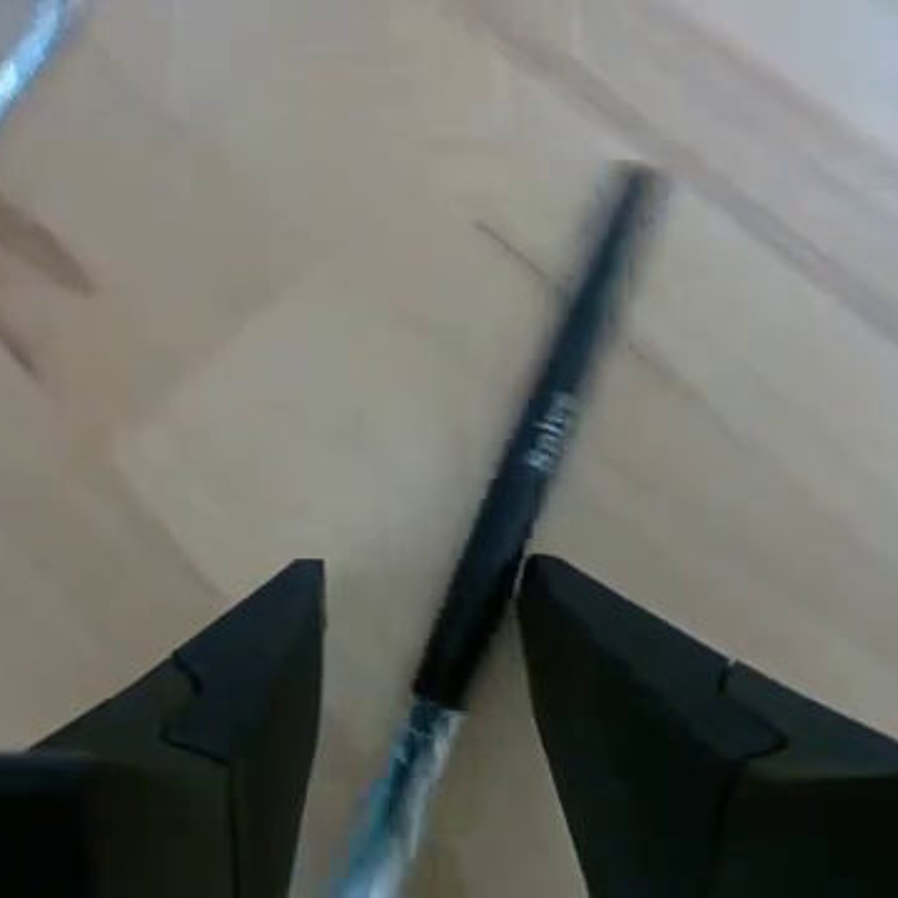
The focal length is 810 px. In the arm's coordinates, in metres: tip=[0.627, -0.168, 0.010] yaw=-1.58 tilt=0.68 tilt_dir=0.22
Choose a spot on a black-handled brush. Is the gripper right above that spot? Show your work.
Black-handled brush: pixel (525, 487)
Spot straight below the gripper: (433, 601)
Gap right in the image: about 0.014 m
Gap up in the image: about 0.015 m
Image right, in the arm's axes = (cos(yaw), sin(yaw)) = (cos(-1.58), sin(-1.58)) = (-0.009, -1.000)
Image up, in the arm's axes = (-sin(yaw), cos(yaw)) = (1.000, -0.009)
Move = gap right * image right + gap up * image up = 0.014 * (-0.009, -1.000) + 0.015 * (1.000, -0.009) = (0.015, -0.014) m
Goal = tip + move = (0.627, -0.168) + (0.015, -0.014) = (0.642, -0.182) m
Length of the move = sqrt(0.015^2 + (-0.014)^2) = 0.021 m
Lined up (within 0.02 m)? 0.021 >= 0.02, so no
